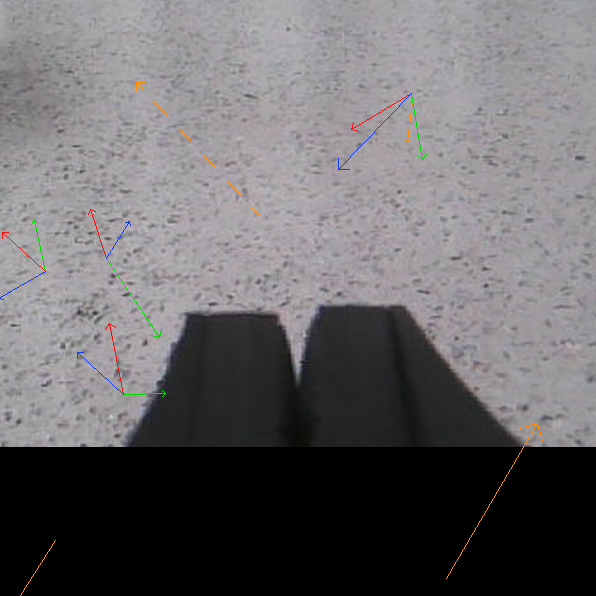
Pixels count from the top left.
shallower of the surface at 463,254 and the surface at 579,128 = the surface at 463,254
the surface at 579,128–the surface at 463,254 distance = 9 cm
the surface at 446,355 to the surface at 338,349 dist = 13 cm
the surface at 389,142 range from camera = 32 cm
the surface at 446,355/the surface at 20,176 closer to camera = the surface at 446,355
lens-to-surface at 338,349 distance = 10 cm
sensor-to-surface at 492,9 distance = 42 cm
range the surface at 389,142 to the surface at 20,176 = 13 cm
